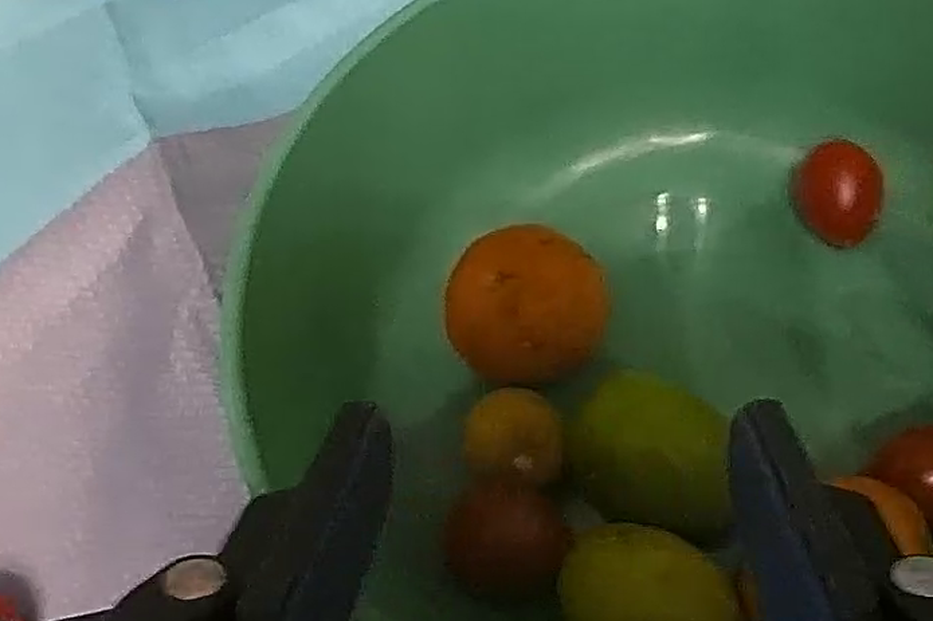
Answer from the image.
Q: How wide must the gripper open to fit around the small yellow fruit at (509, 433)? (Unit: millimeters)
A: 24 millimeters, roughly.
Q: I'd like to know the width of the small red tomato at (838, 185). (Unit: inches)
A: It's about 1.1 inches across.
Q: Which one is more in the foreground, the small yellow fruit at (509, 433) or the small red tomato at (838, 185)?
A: The small yellow fruit is nearer.
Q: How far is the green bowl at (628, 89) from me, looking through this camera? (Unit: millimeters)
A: I'd say 241 millimeters.
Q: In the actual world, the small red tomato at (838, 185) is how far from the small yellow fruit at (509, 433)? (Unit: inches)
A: 4.3 inches or so.
